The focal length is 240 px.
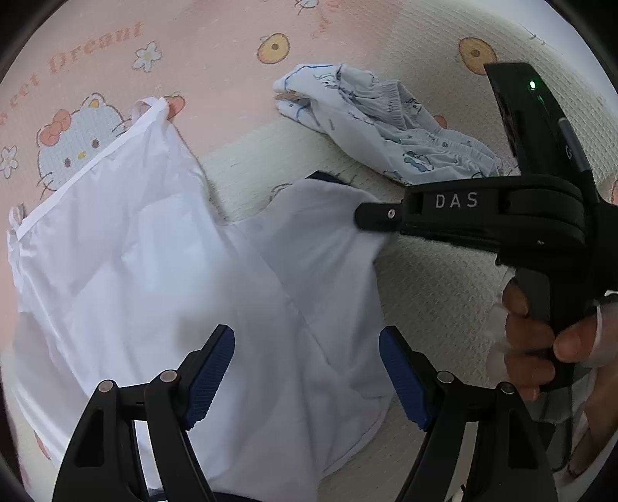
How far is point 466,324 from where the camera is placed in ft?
0.573

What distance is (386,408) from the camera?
144 millimetres

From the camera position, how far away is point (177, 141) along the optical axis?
27.9cm

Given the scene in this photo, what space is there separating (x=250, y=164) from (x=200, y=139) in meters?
0.105

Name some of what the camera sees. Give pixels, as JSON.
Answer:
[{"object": "blanket", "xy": [216, 43]}]

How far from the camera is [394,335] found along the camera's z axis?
0.100 m

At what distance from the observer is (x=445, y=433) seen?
0.146 feet

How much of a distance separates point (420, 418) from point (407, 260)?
16.1 cm

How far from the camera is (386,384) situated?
147 millimetres

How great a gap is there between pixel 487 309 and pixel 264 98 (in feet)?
1.291

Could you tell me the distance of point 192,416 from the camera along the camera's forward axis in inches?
2.45

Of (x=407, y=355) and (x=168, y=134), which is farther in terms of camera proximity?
(x=168, y=134)

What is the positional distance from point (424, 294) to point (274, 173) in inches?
7.79

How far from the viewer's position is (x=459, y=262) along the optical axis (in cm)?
20.1

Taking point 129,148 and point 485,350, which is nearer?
point 485,350

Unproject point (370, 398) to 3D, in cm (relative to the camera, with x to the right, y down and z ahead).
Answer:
(4.7, 10.0, 14.5)

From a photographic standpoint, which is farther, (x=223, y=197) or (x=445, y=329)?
(x=223, y=197)

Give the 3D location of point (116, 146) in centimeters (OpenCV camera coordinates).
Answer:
(-29.8, -17.9, 25.3)
